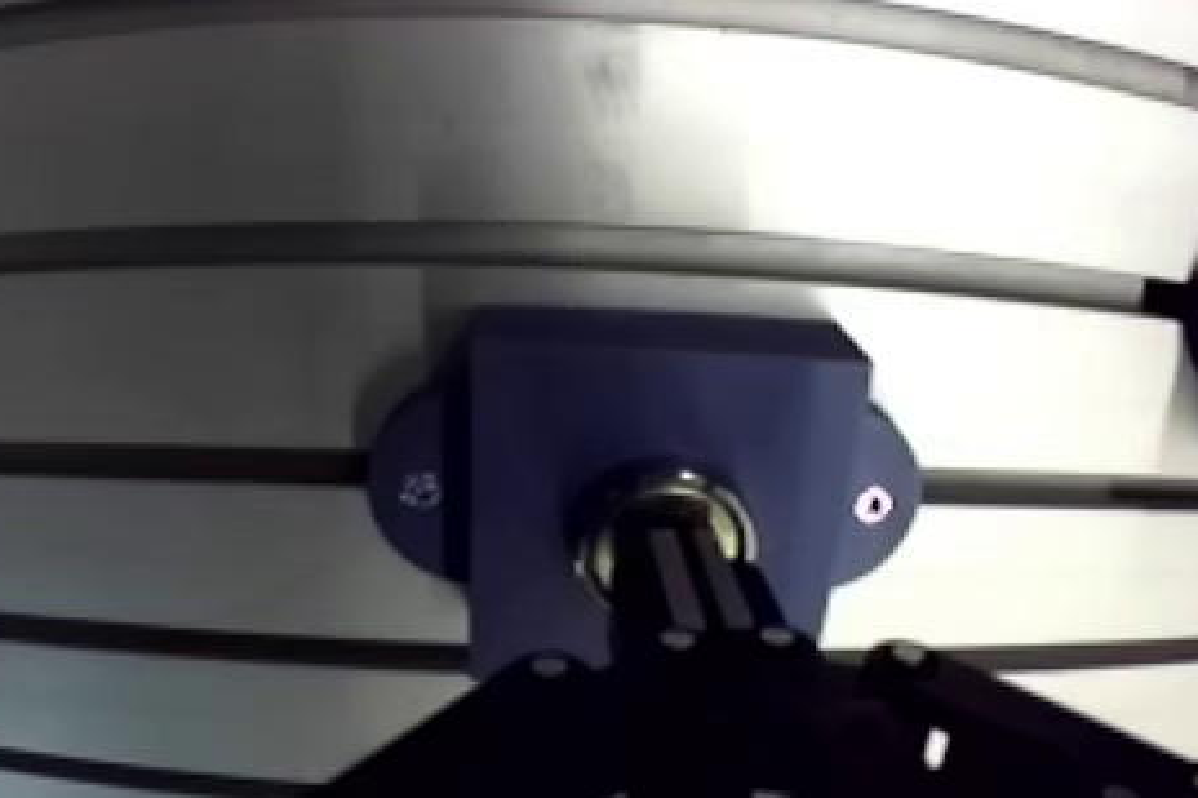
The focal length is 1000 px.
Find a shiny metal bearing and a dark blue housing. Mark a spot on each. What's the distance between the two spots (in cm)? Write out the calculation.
Shiny metal bearing: pixel (721, 515), depth ≈ 18.0 cm
Dark blue housing: pixel (527, 432), depth ≈ 18.3 cm
Offset across the image ≈ 3.9 cm
Depth offset = 18.3 - 18.0 = 0.3 cm
Distance = √(offset across the image² + depth offset²) = √(3.9² + 0.3²) = 3.9 cm
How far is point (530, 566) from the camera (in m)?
0.193
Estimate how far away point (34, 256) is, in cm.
20.0
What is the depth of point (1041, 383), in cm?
20.0
